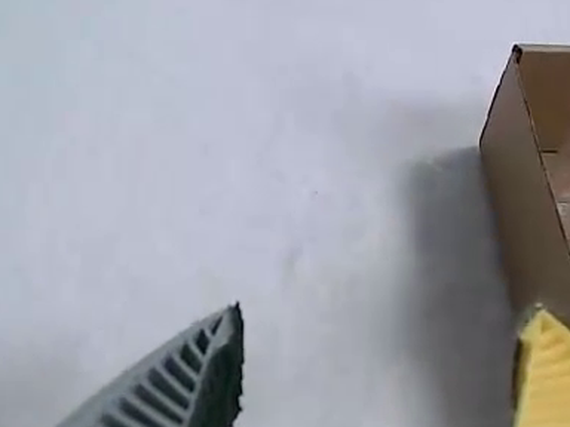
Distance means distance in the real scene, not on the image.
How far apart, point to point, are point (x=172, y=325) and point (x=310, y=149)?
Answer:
Approx. 10.2 centimetres.
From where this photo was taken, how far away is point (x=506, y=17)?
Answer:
Approx. 36.1 centimetres.
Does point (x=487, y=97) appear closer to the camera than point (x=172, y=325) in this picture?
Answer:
No.
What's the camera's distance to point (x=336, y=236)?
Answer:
Approx. 27.3 centimetres.
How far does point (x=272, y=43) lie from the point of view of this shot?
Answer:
Approx. 34.4 centimetres.
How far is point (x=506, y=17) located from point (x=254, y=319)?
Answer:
Approx. 22.7 centimetres.
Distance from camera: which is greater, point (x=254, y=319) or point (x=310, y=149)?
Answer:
Point (x=310, y=149).
